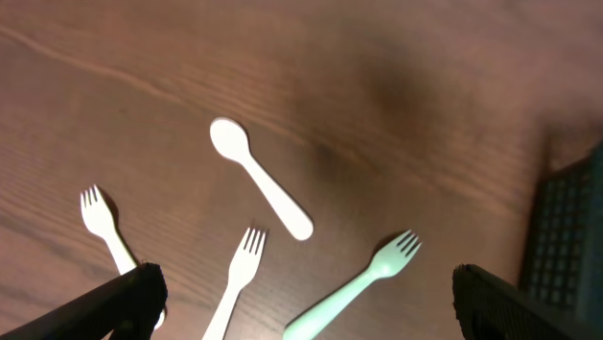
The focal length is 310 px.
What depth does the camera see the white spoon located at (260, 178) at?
12.7 inches.

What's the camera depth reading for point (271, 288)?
11.8 inches.

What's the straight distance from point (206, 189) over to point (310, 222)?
4.5 inches.

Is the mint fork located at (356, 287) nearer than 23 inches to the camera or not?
Yes.

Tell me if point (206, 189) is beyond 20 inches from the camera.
No.

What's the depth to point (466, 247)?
11.8 inches.

